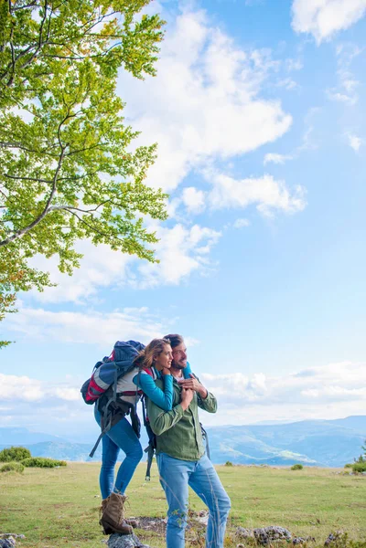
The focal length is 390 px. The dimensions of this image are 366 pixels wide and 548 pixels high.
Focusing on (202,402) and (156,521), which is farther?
(156,521)

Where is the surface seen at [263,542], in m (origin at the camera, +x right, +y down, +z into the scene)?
(1.25, 4.16, 5.99)

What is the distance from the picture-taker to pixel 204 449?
4520mm

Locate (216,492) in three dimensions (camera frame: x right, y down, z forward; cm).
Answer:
(37, 242, 428)

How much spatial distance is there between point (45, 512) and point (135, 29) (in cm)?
1334

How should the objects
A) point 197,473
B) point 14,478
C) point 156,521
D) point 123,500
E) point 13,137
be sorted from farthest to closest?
point 14,478
point 13,137
point 156,521
point 123,500
point 197,473

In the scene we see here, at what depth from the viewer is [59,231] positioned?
15180 millimetres

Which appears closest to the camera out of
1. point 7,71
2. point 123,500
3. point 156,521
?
point 123,500

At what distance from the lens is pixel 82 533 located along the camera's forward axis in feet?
24.8

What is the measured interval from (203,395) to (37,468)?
21.2 m

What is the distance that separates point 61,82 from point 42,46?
1.15m

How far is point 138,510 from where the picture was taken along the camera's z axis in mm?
9984

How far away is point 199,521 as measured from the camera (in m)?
7.99

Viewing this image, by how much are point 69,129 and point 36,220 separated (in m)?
2.89

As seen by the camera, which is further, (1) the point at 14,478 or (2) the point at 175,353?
(1) the point at 14,478

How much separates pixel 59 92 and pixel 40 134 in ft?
6.26

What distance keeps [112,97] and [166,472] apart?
10.8 m

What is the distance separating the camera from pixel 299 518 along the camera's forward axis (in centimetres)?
910

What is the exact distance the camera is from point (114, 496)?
200 inches

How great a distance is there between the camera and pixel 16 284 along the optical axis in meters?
16.1

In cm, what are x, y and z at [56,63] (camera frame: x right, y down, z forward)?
(-361, -600, 1104)

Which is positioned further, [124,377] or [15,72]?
[15,72]

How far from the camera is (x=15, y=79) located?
1126 centimetres
